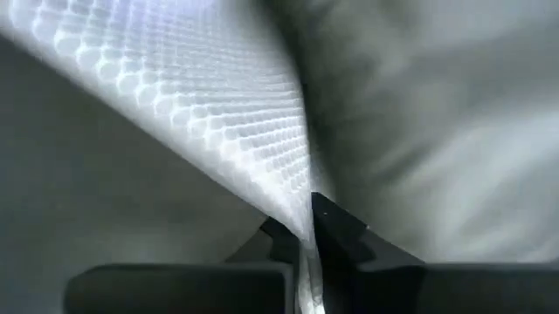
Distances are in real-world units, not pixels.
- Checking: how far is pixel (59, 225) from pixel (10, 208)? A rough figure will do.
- 0.02 metres.
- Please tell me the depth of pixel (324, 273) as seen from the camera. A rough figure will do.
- 0.08 metres.
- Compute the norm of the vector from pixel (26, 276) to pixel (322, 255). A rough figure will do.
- 0.15 metres.
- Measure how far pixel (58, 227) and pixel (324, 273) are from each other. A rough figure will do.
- 0.14 metres.
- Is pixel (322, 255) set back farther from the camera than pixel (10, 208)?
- No.
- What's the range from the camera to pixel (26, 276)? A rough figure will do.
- 0.13 metres.
